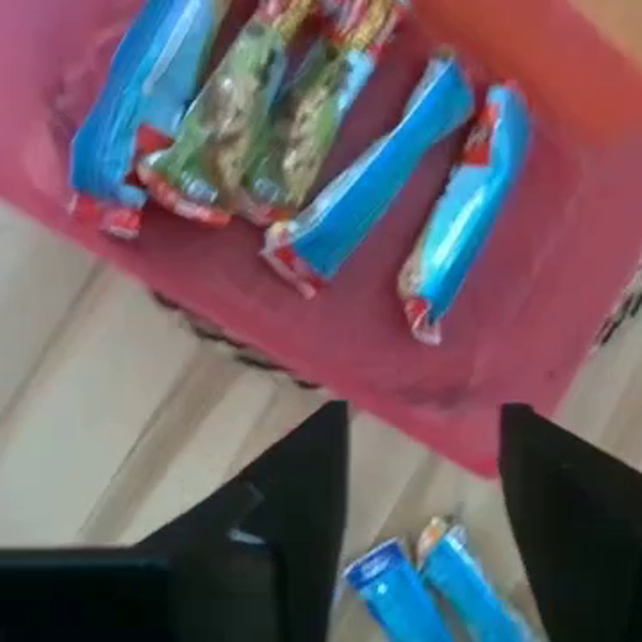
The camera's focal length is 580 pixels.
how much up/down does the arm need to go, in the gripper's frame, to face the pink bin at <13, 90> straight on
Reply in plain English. Go 66 mm up.
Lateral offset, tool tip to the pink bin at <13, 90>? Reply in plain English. My estimate is 144 mm left.
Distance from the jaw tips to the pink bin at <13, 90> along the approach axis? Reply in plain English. Around 133 mm forward.
